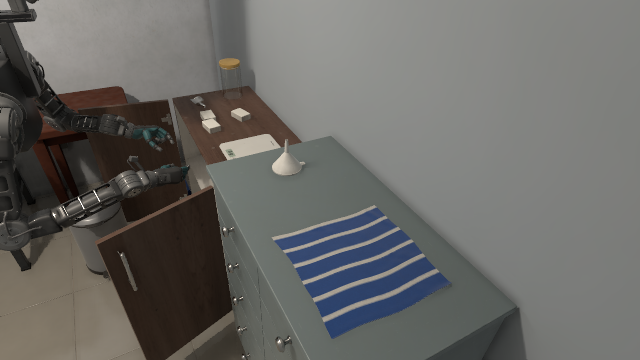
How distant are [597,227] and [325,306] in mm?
509

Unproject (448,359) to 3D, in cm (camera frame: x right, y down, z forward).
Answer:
(27.6, 38.5, 82.0)

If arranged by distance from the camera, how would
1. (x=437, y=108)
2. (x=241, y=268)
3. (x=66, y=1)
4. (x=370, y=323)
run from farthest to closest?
(x=66, y=1)
(x=241, y=268)
(x=437, y=108)
(x=370, y=323)

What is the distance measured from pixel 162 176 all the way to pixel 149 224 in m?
0.230

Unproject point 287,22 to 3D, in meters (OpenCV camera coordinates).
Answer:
(-0.124, -0.600, 1.458)

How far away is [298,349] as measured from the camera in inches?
31.36

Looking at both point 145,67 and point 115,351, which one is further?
point 145,67

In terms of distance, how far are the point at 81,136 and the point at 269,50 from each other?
1.098m

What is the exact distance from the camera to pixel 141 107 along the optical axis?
1863mm

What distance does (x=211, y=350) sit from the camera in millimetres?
1695

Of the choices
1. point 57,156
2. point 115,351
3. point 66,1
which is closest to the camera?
point 115,351

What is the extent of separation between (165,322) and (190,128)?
0.798 metres

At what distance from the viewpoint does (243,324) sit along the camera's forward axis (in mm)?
1444

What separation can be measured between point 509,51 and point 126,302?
1322 millimetres

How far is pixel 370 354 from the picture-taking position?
0.714m

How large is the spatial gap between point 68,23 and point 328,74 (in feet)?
5.495

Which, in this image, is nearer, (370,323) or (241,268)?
(370,323)

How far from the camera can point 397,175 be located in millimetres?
1084

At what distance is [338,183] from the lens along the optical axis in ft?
3.738

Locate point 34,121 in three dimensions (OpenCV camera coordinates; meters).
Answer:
(-0.969, -0.199, 1.298)

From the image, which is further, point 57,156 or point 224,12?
point 57,156

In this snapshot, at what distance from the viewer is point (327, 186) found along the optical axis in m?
1.125

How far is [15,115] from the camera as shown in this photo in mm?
1089
